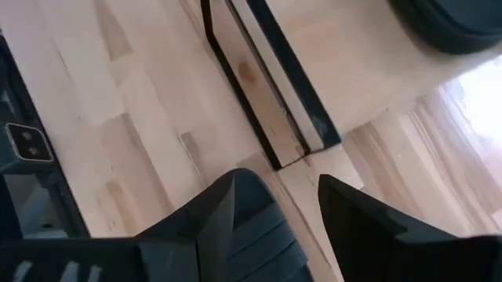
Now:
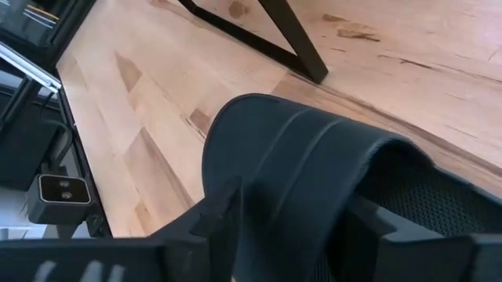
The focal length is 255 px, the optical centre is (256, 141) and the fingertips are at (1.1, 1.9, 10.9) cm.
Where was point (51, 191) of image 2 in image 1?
[21, 146]
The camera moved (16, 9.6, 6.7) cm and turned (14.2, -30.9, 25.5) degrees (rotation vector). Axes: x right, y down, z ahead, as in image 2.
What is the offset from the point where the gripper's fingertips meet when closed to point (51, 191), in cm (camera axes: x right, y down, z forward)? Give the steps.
Match in image 1: (21, 146)
Lens distortion: small
Corrected for the turn = (21, 146) rotated by (-14.2, 30.9, -25.5) degrees = (224, 257)
Disparity in x = 224 - 51 = 173 px
Pixels from centre = 224 - 256 = -32 px
Depth = (focal length × move right - pixels from centre × move ahead) / disparity = (255 × 16 - (-32) × 6.7) / 173 = (4080 - (-214.4)) / 173 = 4294.4 / 173 = 24.8 cm
Right of the camera ≈ -20.2 cm
Down from the camera ≈ 4.9 cm
From the fingertips = (right, down, depth) - fingertips = (-20.2, 4.9, 24.8) - (1.1, 1.9, 10.9) = (-21.3, 3.0, 13.9) cm
Between the fingers? no
